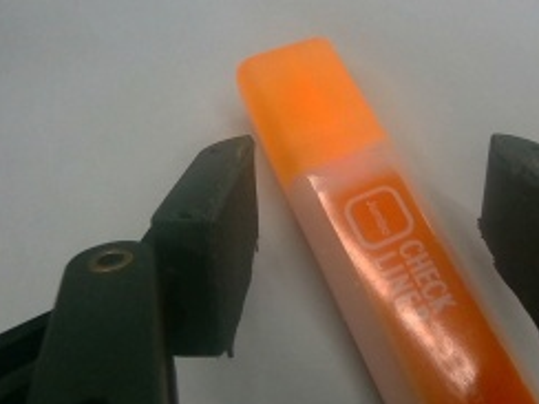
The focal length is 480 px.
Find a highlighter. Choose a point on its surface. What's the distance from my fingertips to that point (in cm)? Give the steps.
Where the fingertips would meet: at (375, 204), depth ≈ 11.2 cm
Highlighter: at (456, 394), depth ≈ 8.1 cm
Ahead = object depth - fingertip depth = 8.1 - 11.2 = -3.1 cm
Right of the fingertips ≈ 1.1 cm
Down from the fingertips ≈ 3.0 cm
Total distance = sqrt(ahead^2 + right^2 + down^2) = sqrt((-3.1)^2 + 1.1^2 + 3.0^2) = 4.5 cm
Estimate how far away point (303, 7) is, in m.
0.155
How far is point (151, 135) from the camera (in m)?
0.130
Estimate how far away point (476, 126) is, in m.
0.130
